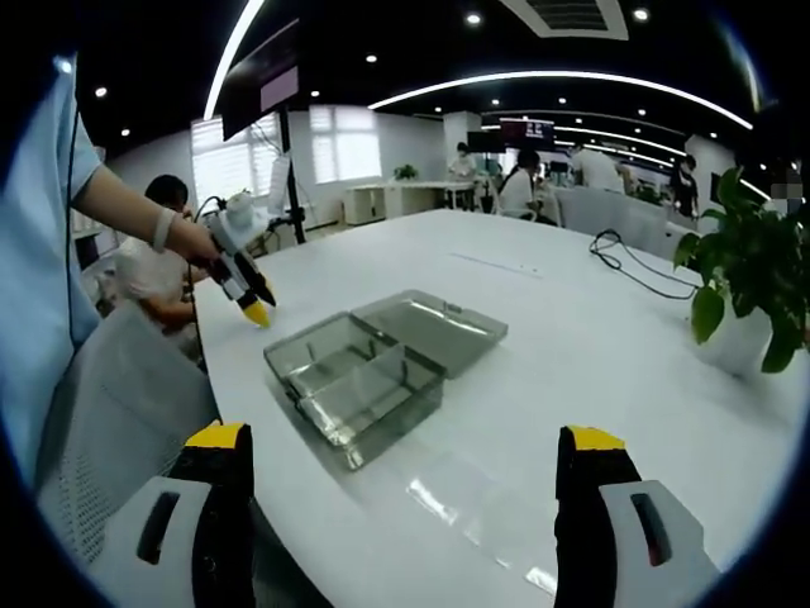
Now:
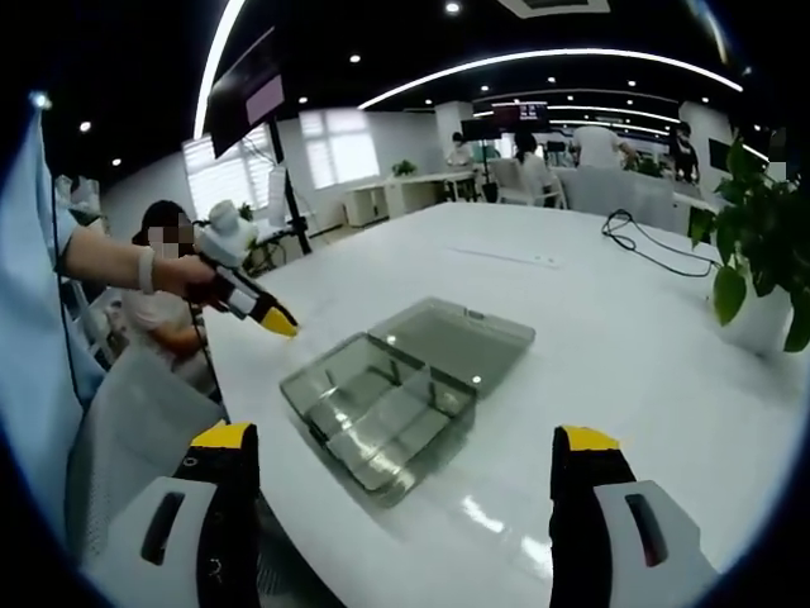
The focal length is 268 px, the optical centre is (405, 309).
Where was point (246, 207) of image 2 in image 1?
[246, 193]
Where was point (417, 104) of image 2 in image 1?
[426, 110]
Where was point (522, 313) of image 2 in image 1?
[498, 312]
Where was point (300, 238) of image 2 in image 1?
[296, 228]
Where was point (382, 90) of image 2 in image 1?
[394, 93]
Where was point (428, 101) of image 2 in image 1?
[437, 109]
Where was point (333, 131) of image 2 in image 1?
[341, 127]
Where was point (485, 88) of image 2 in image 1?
[495, 101]
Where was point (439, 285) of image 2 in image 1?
[424, 281]
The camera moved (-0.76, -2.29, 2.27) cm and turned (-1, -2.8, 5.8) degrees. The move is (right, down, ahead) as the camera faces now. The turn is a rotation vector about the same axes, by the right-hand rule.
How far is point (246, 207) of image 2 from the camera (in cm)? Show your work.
In image 1: (246, 193)
Lens distortion: too large to triangulate
Depth ≈ 275.2 cm
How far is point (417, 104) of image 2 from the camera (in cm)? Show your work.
In image 1: (426, 110)
Lens distortion: too large to triangulate
Depth ≈ 475.6 cm
